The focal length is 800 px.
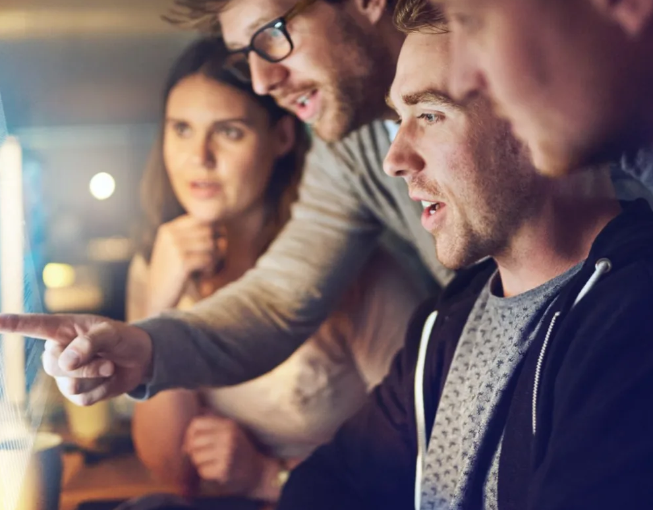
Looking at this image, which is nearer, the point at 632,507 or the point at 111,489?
the point at 632,507

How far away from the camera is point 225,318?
1.22 m

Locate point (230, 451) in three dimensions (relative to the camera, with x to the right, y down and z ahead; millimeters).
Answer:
(-149, 304, 1246)

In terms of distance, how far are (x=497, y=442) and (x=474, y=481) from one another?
6 centimetres

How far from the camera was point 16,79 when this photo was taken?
3.61ft

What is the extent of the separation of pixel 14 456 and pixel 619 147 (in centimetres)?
94

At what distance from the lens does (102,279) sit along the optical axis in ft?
3.79

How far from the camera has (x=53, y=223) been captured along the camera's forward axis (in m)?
1.13

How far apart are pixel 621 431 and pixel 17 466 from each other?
804 millimetres

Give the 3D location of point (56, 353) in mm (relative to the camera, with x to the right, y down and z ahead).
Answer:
(-382, 139, 1113)

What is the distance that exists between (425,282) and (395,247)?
0.24 ft

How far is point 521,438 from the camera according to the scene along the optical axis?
3.37 feet

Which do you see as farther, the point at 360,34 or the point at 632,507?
the point at 360,34

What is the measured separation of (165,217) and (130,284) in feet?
0.37

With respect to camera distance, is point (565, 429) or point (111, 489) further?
point (111, 489)

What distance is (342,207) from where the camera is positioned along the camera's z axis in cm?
125

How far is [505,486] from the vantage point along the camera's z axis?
3.38 ft

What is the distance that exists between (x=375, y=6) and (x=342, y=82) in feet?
0.39

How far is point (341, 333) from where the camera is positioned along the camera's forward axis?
1268mm

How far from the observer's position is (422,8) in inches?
41.9

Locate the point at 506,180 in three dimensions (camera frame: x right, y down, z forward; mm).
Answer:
(237, -99, 1063)
